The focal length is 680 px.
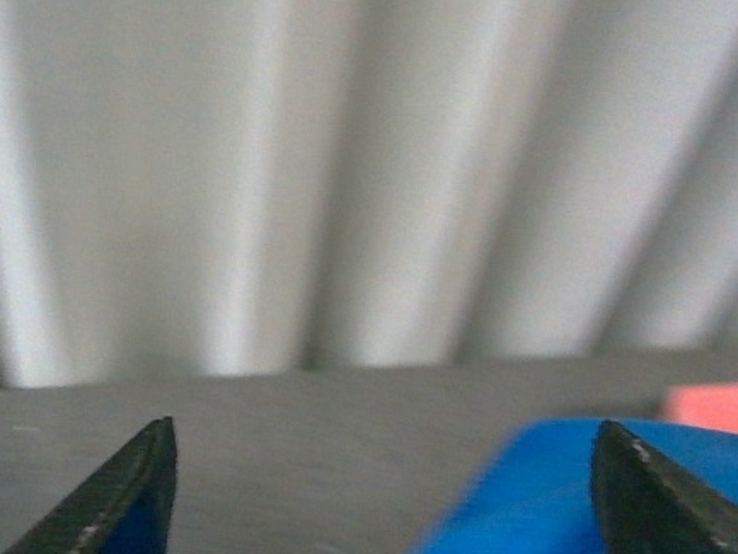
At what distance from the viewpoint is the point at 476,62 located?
477mm

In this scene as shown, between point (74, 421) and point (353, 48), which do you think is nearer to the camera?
point (353, 48)

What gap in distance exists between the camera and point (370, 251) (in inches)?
23.57

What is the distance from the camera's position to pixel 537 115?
533 mm

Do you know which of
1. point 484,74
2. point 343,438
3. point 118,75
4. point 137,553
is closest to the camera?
point 137,553

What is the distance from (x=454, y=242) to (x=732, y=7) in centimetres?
25.4

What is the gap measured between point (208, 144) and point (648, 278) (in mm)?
464

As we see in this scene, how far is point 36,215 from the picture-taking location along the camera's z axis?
0.451 m

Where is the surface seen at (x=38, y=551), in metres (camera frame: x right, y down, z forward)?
(-0.035, 0.029, 0.068)

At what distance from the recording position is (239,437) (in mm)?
556

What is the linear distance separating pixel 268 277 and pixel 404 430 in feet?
0.611

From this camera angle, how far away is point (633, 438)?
95 mm

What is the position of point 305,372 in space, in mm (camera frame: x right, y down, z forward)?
(-60, 90, 640)

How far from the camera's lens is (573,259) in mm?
650

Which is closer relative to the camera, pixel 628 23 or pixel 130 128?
pixel 130 128

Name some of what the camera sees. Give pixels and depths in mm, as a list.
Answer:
- pale ribbed wall (317, 106): 467 mm

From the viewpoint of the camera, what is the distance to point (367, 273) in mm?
612

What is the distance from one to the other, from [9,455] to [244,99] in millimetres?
318
